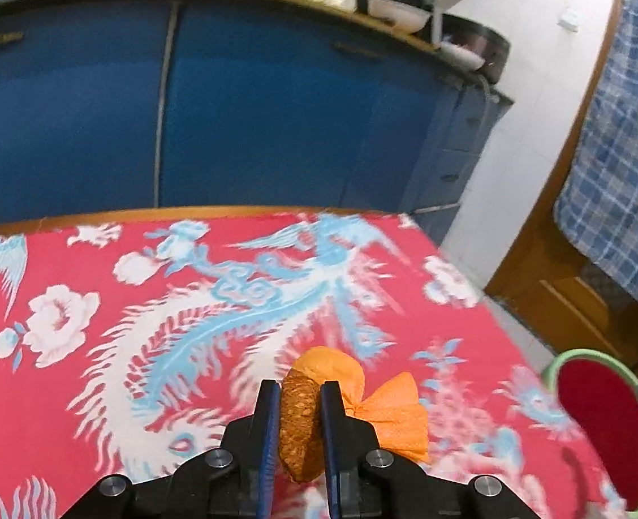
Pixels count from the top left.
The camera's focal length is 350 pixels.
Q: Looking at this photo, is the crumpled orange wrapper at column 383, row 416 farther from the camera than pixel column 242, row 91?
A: No
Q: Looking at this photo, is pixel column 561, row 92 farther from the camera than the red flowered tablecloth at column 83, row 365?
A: Yes
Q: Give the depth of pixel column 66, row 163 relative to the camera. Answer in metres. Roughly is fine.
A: Looks like 0.38 metres.
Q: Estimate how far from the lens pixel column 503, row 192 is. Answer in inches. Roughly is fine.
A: Roughly 50 inches from the viewpoint.
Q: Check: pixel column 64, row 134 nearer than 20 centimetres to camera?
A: No
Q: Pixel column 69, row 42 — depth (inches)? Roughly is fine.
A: Roughly 11 inches.
